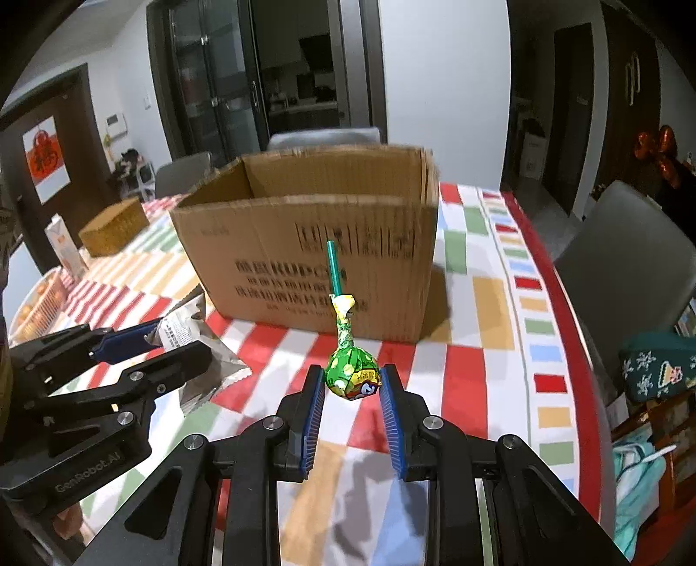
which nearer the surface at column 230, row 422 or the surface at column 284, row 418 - the surface at column 284, row 418
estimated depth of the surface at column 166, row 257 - 43 centimeters
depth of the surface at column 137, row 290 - 37 centimeters
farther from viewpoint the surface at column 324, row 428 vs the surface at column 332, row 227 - the surface at column 324, row 428
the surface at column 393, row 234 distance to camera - 17 centimeters
